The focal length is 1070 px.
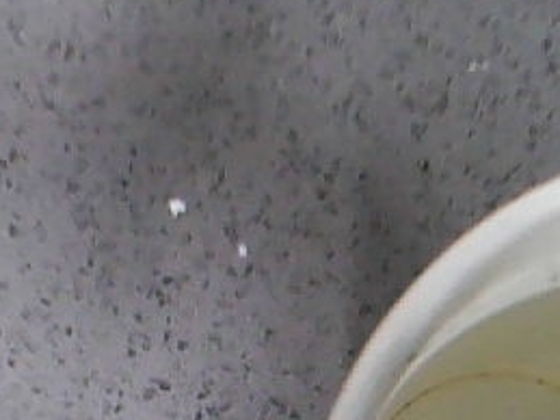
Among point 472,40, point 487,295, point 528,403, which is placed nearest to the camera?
point 487,295

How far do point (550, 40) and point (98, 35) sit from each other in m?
0.103

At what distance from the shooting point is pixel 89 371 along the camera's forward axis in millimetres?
228

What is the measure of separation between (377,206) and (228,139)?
0.120 ft

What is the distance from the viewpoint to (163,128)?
24.1 cm

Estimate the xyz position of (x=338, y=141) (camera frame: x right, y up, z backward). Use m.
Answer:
(0.013, 0.015, -0.240)

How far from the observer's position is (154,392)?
0.227 meters

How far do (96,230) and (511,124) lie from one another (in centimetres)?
9.5

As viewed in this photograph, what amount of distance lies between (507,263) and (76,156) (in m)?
0.143

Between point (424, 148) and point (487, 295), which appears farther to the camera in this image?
point (424, 148)

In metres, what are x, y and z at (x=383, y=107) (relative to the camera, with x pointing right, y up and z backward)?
(0.023, 0.023, -0.241)

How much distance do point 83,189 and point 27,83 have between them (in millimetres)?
28

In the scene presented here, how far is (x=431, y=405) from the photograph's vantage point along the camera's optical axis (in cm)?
22.6

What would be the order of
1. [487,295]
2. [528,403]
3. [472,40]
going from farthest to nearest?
1. [472,40]
2. [528,403]
3. [487,295]

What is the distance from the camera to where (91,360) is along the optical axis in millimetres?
229

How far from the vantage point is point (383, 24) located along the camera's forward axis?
246 mm

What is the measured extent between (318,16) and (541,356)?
96 millimetres

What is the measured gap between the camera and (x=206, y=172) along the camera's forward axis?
0.238 metres

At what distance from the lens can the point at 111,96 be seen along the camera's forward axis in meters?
0.242

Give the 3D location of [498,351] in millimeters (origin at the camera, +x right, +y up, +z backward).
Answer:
(40, -26, -195)

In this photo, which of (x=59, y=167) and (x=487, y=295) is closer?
(x=487, y=295)

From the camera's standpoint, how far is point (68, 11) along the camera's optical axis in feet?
0.811
